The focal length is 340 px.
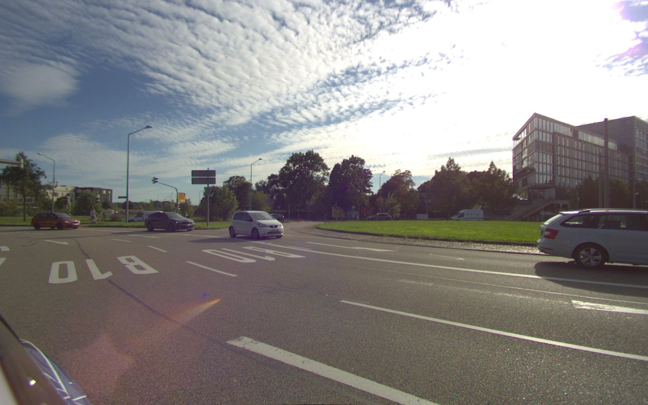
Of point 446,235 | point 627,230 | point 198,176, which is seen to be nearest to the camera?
point 627,230

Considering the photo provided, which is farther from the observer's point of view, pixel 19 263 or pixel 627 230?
pixel 19 263

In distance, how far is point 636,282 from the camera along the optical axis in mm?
6790

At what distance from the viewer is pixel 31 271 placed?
8.60 meters

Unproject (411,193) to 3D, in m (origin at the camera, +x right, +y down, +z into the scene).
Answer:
(19.67, -1.61, 71.74)

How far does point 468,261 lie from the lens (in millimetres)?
9657

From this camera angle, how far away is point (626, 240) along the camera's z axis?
26.0 feet

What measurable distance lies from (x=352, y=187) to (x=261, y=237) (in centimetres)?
6221

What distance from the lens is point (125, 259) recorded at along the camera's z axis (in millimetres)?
10650

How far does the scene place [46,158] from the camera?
51452 mm

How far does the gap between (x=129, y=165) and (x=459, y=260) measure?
36.3m

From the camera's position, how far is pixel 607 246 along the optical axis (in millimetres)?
8125

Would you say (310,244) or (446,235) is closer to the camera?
(310,244)

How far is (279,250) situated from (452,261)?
6107 millimetres

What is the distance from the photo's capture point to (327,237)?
60.3 ft

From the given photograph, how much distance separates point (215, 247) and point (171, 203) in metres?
48.8

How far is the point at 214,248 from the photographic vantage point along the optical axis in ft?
44.7

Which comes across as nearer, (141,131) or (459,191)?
(141,131)

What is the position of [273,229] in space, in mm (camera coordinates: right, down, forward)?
(-2442, 1454, 18072)

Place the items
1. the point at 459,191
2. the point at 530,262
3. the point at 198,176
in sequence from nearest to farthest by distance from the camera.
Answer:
1. the point at 530,262
2. the point at 198,176
3. the point at 459,191

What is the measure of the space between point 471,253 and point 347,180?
68549 mm

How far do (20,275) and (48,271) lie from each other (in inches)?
24.4

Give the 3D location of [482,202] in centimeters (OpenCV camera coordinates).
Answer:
(3399, 17, 7009)
